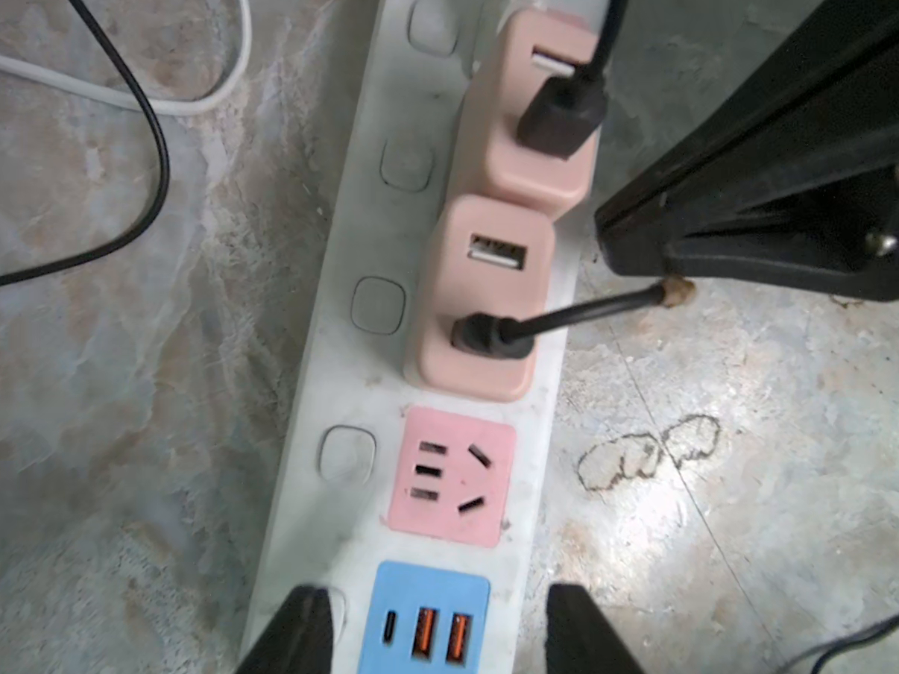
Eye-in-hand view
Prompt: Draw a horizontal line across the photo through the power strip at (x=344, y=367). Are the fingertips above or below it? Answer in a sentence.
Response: The fingertips appear below the power strip at (x=344, y=367) in the photo.

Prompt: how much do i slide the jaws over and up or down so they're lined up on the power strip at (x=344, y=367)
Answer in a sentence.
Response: The move is 2.7cm left and 1.2cm up.

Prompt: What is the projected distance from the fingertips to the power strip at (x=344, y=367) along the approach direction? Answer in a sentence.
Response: I'd say 6.1cm.

